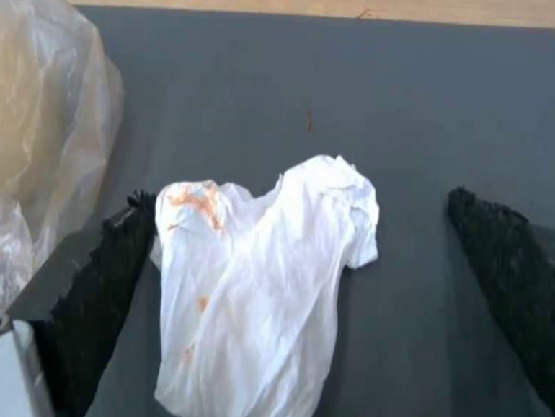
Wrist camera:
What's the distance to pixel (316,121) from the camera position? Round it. approx. 5 in
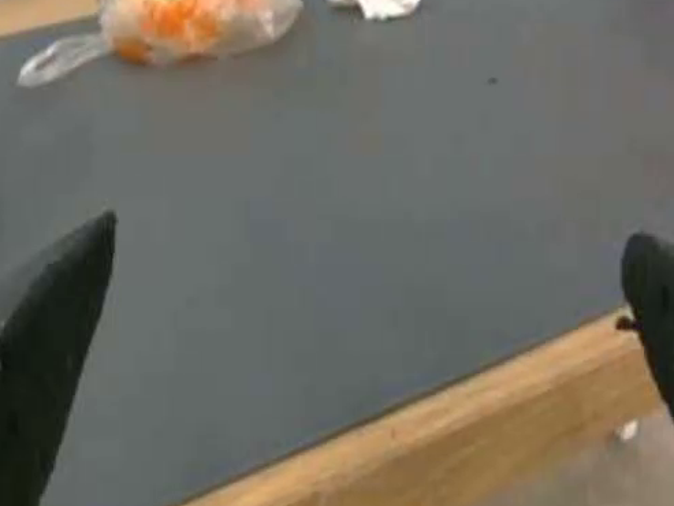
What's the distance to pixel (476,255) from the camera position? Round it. approx. 8 in
